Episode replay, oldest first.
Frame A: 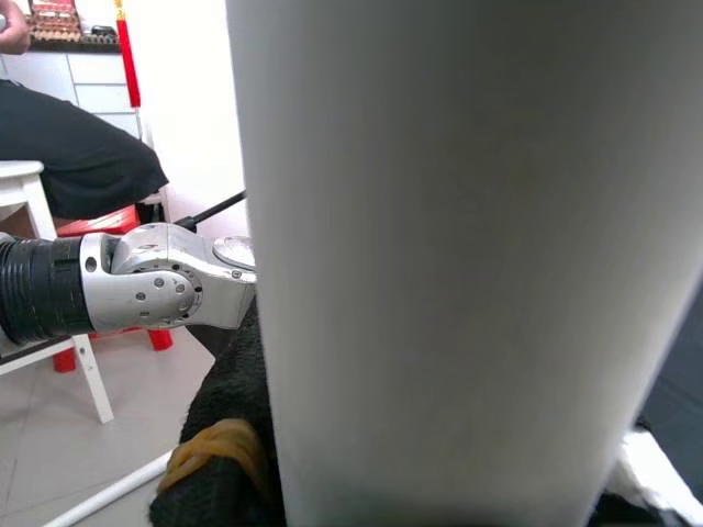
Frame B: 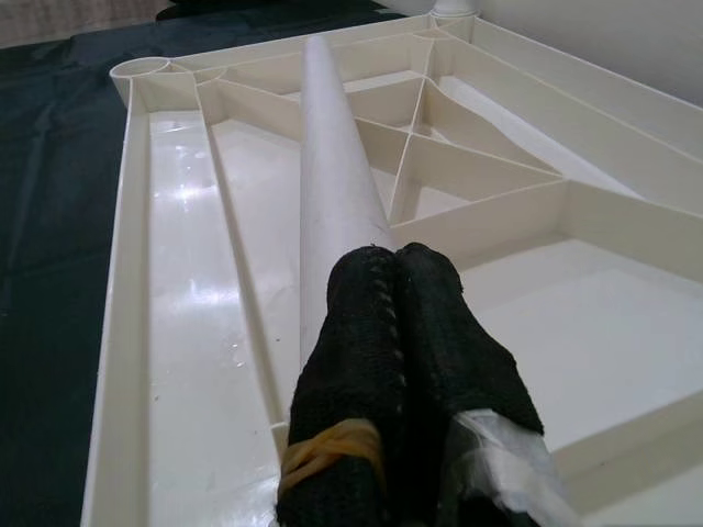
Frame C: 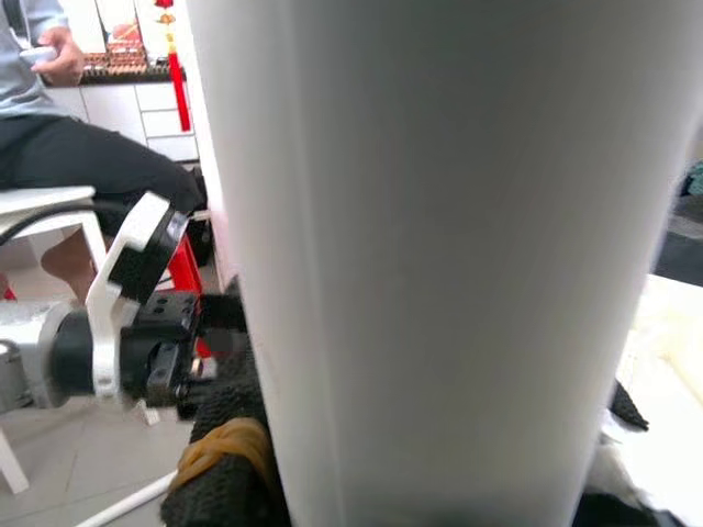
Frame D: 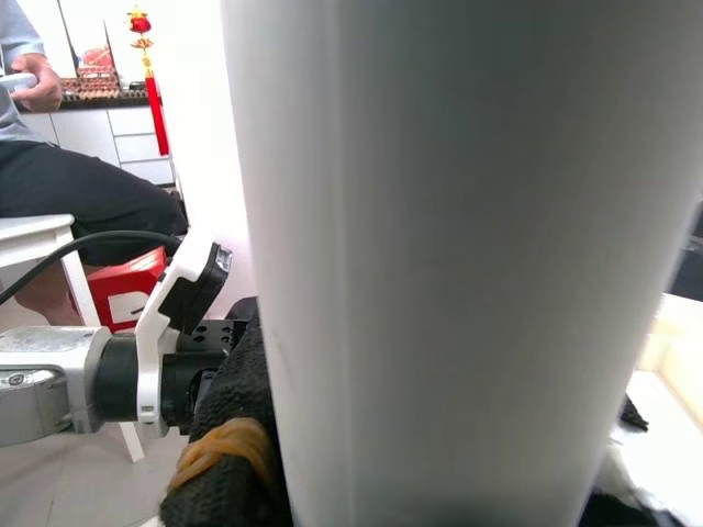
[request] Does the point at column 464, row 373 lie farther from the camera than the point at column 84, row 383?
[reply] no
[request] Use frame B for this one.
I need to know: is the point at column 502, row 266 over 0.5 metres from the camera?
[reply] no
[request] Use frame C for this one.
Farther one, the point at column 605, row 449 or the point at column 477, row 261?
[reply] point at column 605, row 449
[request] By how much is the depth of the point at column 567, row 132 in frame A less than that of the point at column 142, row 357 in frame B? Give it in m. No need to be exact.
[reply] 0.15
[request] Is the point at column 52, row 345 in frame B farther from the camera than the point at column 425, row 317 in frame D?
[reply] yes
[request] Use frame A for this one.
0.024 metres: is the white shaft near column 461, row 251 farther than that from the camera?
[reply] yes
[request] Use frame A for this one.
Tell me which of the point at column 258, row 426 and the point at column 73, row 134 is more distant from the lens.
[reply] point at column 73, row 134
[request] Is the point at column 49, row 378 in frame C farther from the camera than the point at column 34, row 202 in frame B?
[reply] no
